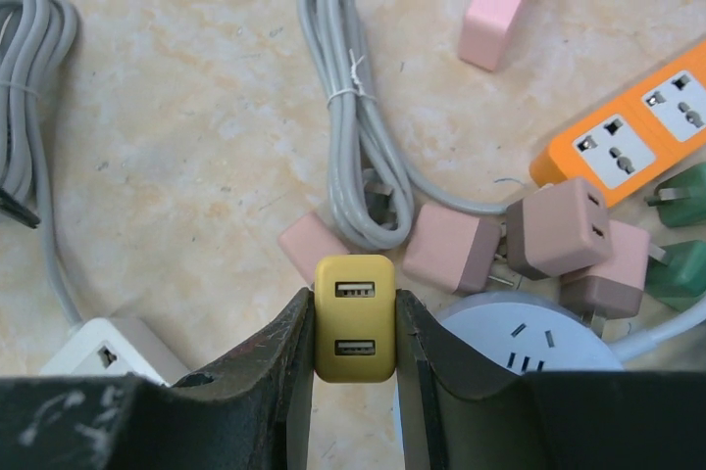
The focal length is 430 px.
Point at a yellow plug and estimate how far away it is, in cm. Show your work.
Pixel: (352, 276)
Edges: (354, 254), (355, 382)
Size in the image = √((355 - 354)² + (382 - 254)²) = 128 px
Physical size ≈ 3.9 cm
Depth = focal length × physical size / size in the image = 430 × 3.9 / 128 = 13.1 cm
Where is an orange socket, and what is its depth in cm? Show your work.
Pixel: (644, 131)
Edges: (643, 81), (689, 154)
Size in the image = √((689 - 643)² + (154 - 81)²) = 86 px
Physical size ≈ 4.8 cm
Depth = focal length × physical size / size in the image = 430 × 4.8 / 86 = 24.0 cm
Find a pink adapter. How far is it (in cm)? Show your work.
Pixel: (477, 39)
Edges: (463, 21), (508, 36)
Size in the image = √((508 - 463)² + (36 - 21)²) = 47 px
Physical size ≈ 2.8 cm
Depth = focal length × physical size / size in the image = 430 × 2.8 / 47 = 25.6 cm
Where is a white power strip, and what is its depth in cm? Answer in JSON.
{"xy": [116, 348], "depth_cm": 21.6}
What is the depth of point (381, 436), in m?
0.230
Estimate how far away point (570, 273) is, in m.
0.221
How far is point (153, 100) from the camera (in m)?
0.281
